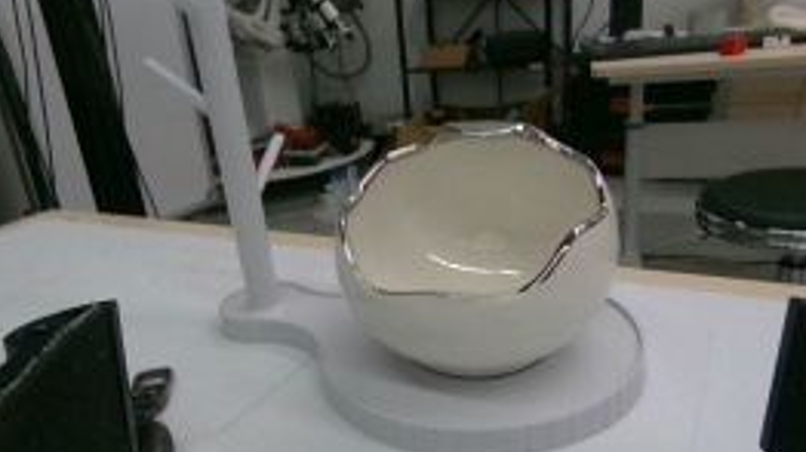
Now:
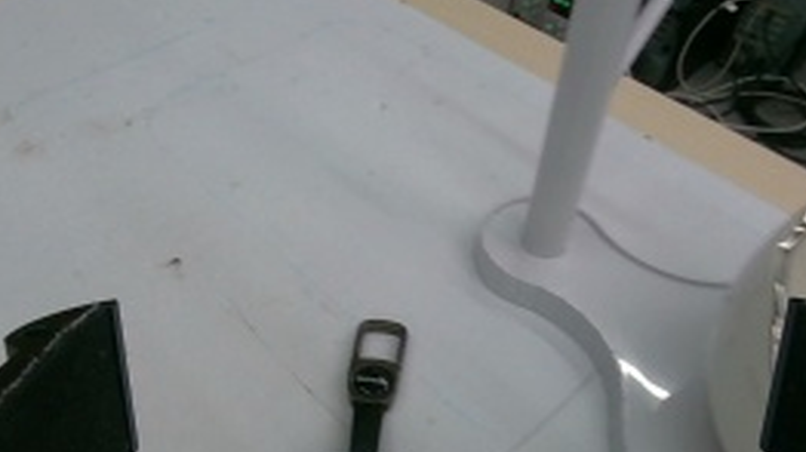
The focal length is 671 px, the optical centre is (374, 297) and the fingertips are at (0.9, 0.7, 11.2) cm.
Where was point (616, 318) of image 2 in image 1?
[315, 322]
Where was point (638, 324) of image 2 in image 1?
[330, 323]
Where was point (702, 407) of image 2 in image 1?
[368, 335]
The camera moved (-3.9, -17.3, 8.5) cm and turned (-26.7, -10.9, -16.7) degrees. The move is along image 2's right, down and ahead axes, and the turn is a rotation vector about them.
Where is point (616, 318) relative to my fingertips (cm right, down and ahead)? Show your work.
Same point in image 1: (315, 322)
Lens distortion: small
With the camera's turn undone = (315, 322) rotated by (26.7, 10.9, 16.7) degrees = (489, -7)
Disparity in y = -7 − 318 = -325 px
Pixels from centre = -7 − 297 = -304 px
Depth = (focal length × move down − pixels from centre × move ahead) / disparity = (671 × (-17.3) − (-304) × 8.5) / (-325) = (-11608.3 − (-2584)) / (-325) = -9024.3 / (-325) = 27.8 cm
Right of the camera = (x − centre x) × depth / focal length = (616 − 374) × 27.8 / 671 = 10.0 cm
Down from the camera = (y − centre y) × depth / focal length = (318 − 297) × 27.8 / 671 = 0.9 cm
Offset = (right, down, depth) − fingertips = (10.0, 0.9, 27.8) − (0.9, 0.7, 11.2) = (9.1, 0.2, 16.6) cm
Would closing now pinch that exact spot? no
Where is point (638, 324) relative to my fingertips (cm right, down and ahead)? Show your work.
Same point in image 1: (330, 323)
Lens distortion: small
With the camera's turn undone = (330, 323) rotated by (26.7, 10.9, 16.7) degrees = (504, -1)
Disparity in y = -1 − 324 = -325 px
Pixels from centre = -1 − 297 = -298 px
Depth = (focal length × move down − pixels from centre × move ahead) / disparity = (671 × (-17.3) − (-298) × 8.5) / (-325) = (-11608.3 − (-2533)) / (-325) = -9075.3 / (-325) = 27.9 cm
Right of the camera = (x − centre x) × depth / focal length = (638 − 374) × 27.9 / 671 = 11.0 cm
Down from the camera = (y − centre y) × depth / focal length = (324 − 297) × 27.9 / 671 = 1.1 cm
Offset = (right, down, depth) − fingertips = (11.0, 1.1, 27.9) − (0.9, 0.7, 11.2) = (10.1, 0.4, 16.7) cm
Would closing now pinch that exact spot? no
